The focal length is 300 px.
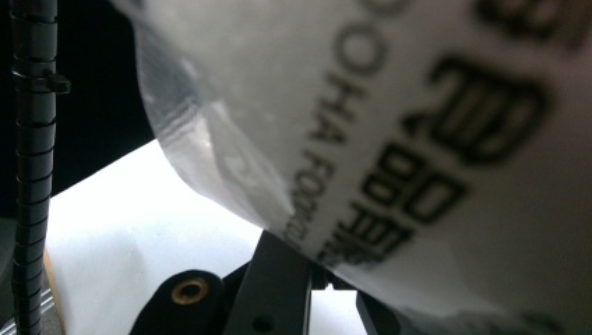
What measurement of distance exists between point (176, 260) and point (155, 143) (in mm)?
177

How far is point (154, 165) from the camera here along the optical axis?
34.2cm

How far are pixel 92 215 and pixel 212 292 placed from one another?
310 mm

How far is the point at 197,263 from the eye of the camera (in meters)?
0.244

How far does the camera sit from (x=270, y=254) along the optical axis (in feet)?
0.235

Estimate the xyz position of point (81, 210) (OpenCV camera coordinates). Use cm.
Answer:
(-22.3, 4.4, 31.5)

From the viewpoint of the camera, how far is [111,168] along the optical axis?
13.95 inches

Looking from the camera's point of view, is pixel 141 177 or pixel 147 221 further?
pixel 141 177

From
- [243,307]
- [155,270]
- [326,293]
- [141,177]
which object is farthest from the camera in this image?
[141,177]

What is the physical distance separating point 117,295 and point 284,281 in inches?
9.22

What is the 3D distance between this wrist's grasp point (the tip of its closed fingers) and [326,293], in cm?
12.1

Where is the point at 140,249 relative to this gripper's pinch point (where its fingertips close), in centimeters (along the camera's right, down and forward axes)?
(-14.5, 6.3, 15.2)

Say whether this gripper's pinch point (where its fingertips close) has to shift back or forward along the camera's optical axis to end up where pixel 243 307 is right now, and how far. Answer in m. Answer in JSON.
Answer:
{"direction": "back", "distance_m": 0.055}

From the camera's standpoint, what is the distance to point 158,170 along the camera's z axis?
13.15 inches

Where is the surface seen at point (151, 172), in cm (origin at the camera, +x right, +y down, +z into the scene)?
(-15.9, 0.5, 33.5)

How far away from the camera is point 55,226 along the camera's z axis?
0.306 m

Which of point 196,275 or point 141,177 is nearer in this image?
point 196,275

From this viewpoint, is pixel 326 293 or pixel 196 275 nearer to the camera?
pixel 196 275

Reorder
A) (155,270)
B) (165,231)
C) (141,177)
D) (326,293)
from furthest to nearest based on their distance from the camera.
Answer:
1. (141,177)
2. (165,231)
3. (155,270)
4. (326,293)

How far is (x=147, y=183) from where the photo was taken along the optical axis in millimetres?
323

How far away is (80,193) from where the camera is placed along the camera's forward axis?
333 millimetres

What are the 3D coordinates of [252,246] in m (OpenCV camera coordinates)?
(-0.034, 0.063, 0.244)

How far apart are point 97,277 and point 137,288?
4.5 cm

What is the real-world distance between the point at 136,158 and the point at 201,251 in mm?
174

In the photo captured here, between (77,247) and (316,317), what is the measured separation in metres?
0.233

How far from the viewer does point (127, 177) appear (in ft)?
1.101
